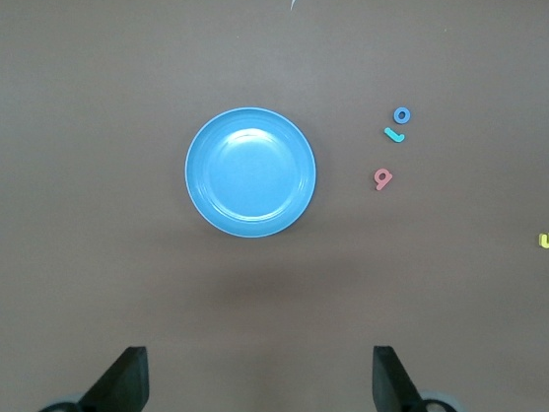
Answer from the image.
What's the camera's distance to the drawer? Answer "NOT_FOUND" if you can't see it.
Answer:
NOT_FOUND
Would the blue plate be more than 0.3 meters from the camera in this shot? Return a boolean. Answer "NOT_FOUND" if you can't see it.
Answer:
True
